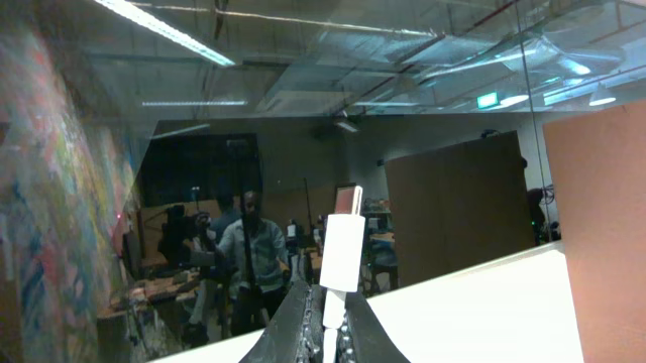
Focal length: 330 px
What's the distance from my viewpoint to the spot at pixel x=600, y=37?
389 cm
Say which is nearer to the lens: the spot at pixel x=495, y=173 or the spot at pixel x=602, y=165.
the spot at pixel x=602, y=165
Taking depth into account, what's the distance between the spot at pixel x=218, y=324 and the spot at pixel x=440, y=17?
333 cm
